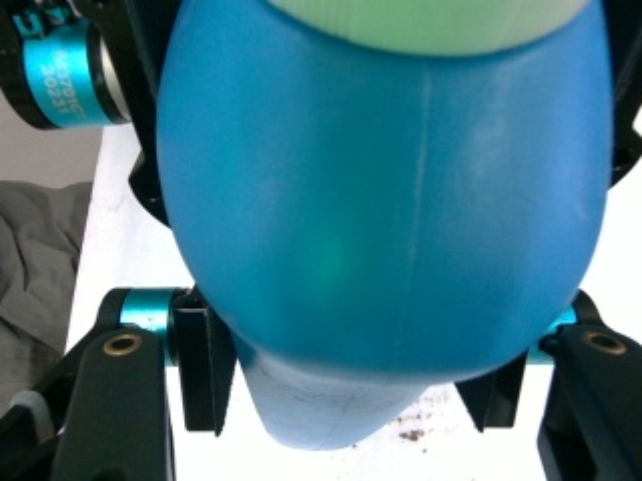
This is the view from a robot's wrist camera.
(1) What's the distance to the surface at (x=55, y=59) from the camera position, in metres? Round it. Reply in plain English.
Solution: The z-distance from the camera to the surface at (x=55, y=59) is 0.06 m.
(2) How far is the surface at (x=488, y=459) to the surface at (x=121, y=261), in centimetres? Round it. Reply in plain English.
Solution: The distance from the surface at (x=488, y=459) to the surface at (x=121, y=261) is 29 cm.
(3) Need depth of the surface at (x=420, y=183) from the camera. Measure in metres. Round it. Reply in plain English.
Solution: Along the camera's viewing axis, the surface at (x=420, y=183) is 0.04 m out.
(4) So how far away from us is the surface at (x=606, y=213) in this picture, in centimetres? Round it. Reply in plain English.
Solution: In camera coordinates, the surface at (x=606, y=213) has a depth of 39 cm.
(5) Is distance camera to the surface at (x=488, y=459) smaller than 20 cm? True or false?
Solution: False.
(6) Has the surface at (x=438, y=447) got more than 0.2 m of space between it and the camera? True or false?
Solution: True.
